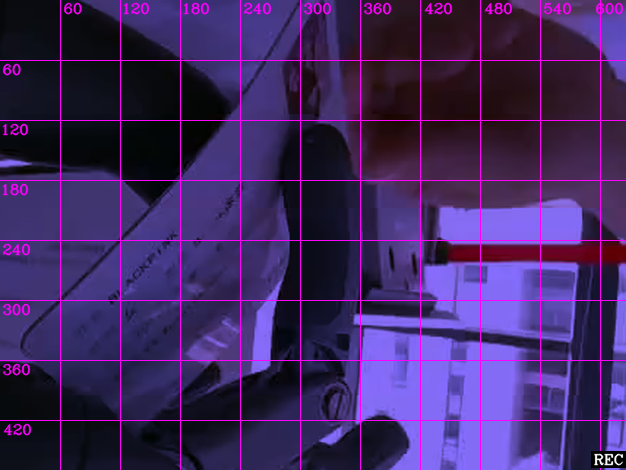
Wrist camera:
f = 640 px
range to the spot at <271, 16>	7 feet
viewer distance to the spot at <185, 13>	7 feet
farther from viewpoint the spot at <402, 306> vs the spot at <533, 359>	The spot at <533, 359>
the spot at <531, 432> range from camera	10 feet
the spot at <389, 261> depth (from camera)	4 feet
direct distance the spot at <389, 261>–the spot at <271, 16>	4 feet
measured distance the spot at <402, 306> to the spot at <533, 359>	7 feet
